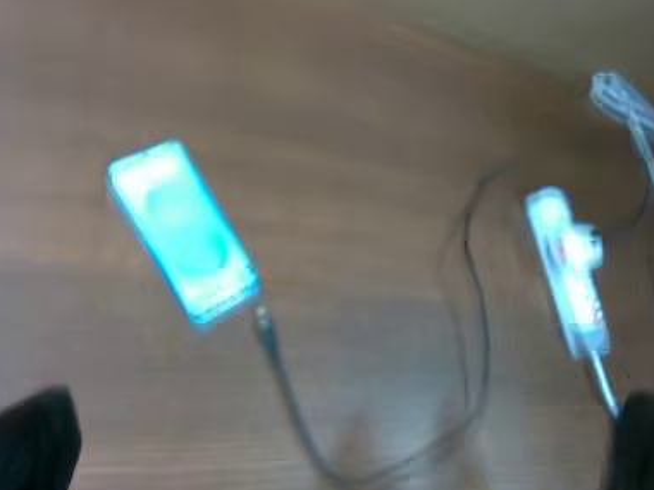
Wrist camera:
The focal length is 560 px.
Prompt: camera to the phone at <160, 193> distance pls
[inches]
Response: 18.6 inches

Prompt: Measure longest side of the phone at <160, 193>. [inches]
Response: 6.3 inches

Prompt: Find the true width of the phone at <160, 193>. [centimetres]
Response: 6.9 centimetres

